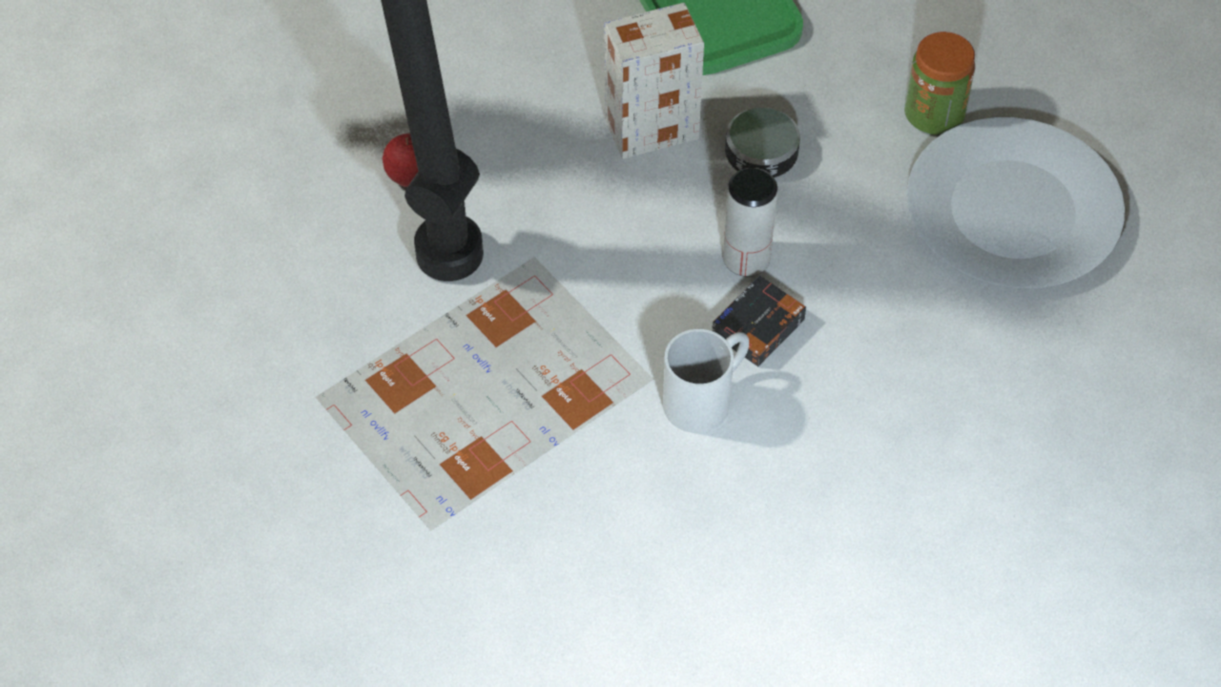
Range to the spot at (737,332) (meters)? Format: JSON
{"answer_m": 2.29}
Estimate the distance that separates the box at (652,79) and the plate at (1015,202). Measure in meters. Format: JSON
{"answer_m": 0.44}
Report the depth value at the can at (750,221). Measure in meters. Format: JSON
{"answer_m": 2.27}
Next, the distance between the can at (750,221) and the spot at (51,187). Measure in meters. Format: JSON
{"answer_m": 0.81}
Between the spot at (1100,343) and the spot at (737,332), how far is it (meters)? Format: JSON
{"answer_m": 0.40}
